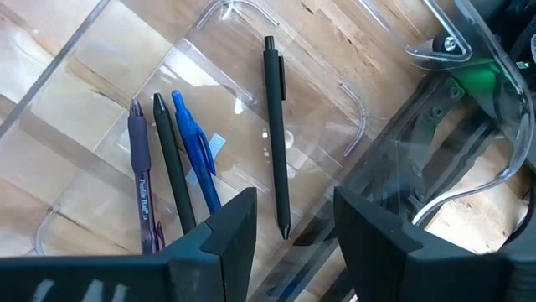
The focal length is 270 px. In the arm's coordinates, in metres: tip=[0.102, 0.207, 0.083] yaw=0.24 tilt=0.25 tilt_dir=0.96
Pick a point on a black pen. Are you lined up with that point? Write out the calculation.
Black pen: at (276, 133)
Where the gripper would land: (263, 151)
Gap right in the image ≈ 0.009 m
Gap up in the image ≈ 0.013 m
Image right, in the arm's axes = (cos(yaw), sin(yaw)) = (cos(0.24), sin(0.24)) = (0.971, 0.238)
Image up, in the arm's axes = (-sin(yaw), cos(yaw)) = (-0.238, 0.971)
Move = gap right × image right + gap up × image up = 0.009 × (0.971, 0.238) + 0.013 × (-0.238, 0.971) = (0.006, 0.015) m
Target = tip + move = (0.102, 0.207) + (0.006, 0.015) = (0.108, 0.222) m
Length of the move = √(0.006² + 0.015²) = 0.016 m
Lined up (within 0.02 m)? 0.016 < 0.02, so yes
